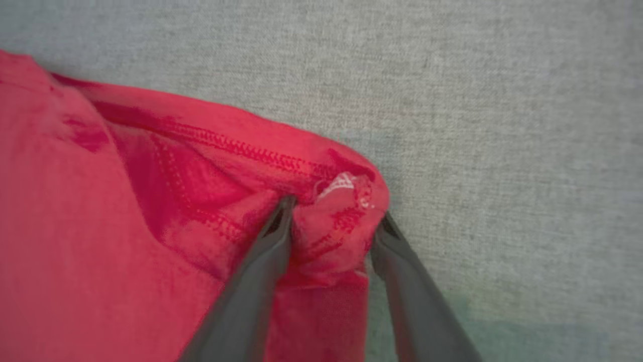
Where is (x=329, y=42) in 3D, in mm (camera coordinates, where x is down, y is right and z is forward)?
(-64, 4, 114)

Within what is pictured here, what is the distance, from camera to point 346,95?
0.112 metres

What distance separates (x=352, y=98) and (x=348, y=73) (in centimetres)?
1.2

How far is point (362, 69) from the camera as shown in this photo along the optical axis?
4.43 inches

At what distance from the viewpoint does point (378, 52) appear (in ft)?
0.365

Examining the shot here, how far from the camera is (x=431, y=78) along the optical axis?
0.350ft

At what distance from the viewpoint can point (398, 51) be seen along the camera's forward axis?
0.109m

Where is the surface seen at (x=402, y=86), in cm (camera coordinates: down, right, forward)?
(-4.1, 3.6, 10.9)

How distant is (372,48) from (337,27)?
19mm

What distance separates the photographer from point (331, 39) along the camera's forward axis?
114 millimetres

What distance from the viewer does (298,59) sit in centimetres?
11.5

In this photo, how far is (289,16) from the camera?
0.117m

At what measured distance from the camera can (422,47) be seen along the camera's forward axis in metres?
0.107

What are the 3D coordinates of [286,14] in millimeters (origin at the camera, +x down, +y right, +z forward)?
(-80, -17, 118)
